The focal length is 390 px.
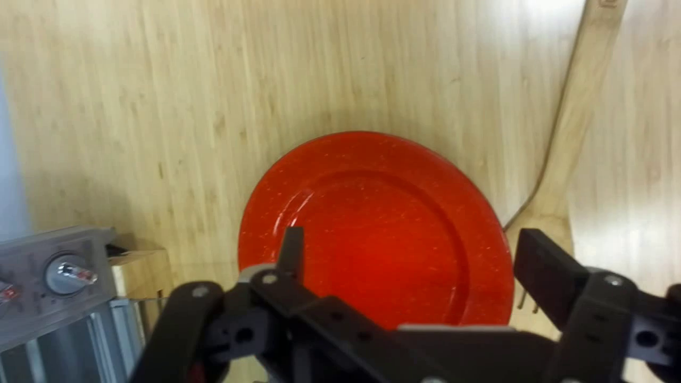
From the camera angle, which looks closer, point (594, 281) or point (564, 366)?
point (564, 366)

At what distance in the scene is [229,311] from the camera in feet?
0.358

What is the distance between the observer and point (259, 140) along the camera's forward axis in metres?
0.402

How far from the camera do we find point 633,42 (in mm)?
288

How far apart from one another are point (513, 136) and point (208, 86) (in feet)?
0.994

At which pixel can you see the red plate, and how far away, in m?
(367, 250), 0.373 m

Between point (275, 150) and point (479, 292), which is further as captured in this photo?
point (275, 150)

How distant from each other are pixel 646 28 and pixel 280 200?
32.6 centimetres

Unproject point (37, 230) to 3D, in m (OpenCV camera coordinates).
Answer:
(-0.420, 0.052, 0.543)

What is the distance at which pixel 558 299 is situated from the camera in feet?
0.430

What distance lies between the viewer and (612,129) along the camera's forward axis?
0.985ft

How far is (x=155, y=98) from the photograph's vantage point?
438 millimetres

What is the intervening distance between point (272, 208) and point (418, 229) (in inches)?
5.69

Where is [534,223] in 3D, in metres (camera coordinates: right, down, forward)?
(0.162, 0.025, 0.326)

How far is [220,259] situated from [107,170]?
7.32 inches

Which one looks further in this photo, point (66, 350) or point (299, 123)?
point (66, 350)

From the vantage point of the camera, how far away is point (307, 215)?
39.0cm

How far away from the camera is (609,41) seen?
294mm
